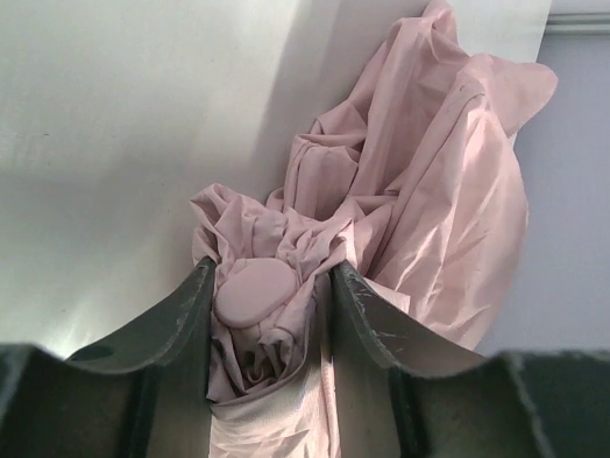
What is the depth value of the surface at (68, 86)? 11.5 cm
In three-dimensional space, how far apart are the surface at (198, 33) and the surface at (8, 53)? 6.3 cm
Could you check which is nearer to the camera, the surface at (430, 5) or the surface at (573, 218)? The surface at (430, 5)
